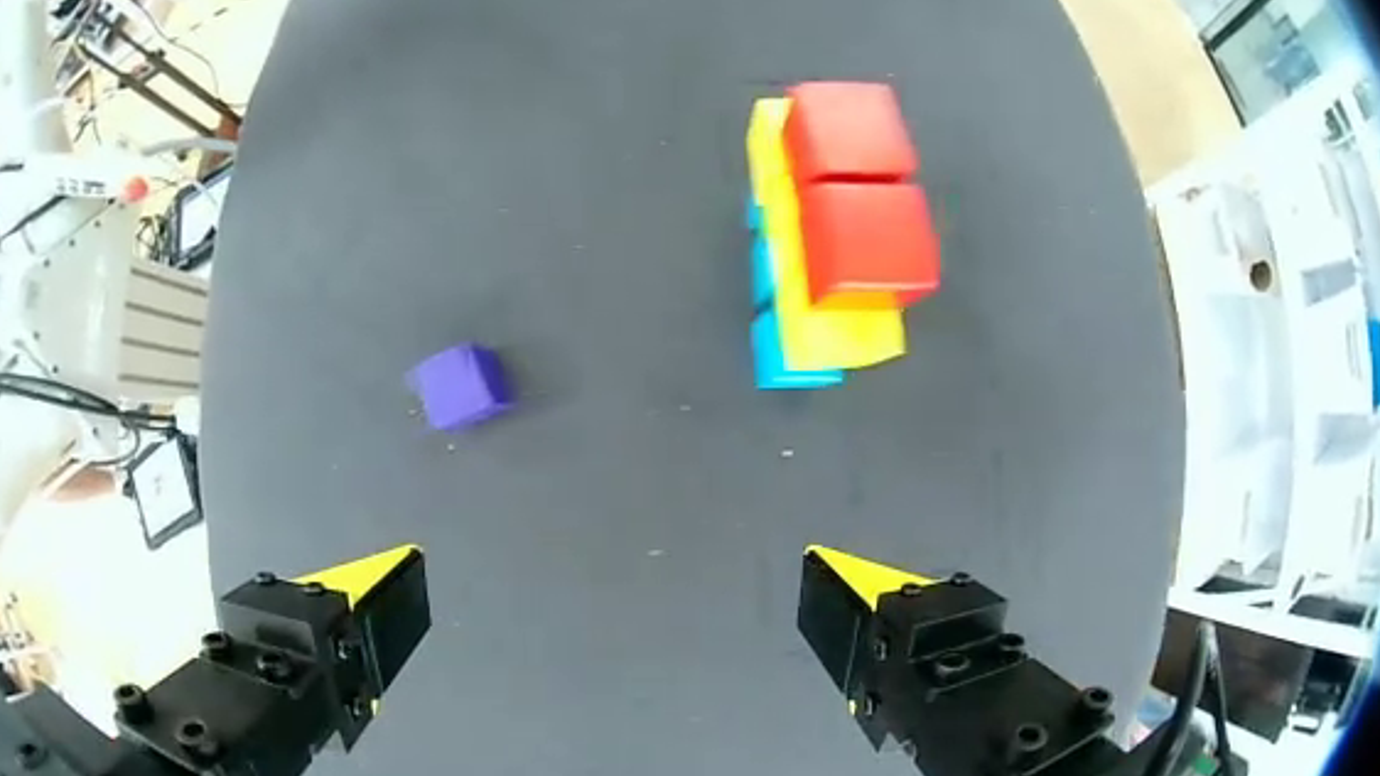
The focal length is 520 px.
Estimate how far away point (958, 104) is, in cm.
23.9
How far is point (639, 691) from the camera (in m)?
0.218
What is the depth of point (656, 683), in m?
0.218
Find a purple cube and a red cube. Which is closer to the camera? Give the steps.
Purple cube: at (460, 384), depth ≈ 20.7 cm
Red cube: at (848, 133), depth ≈ 12.1 cm
Compare the depths: 12.1 < 20.7
Closer to the camera: red cube
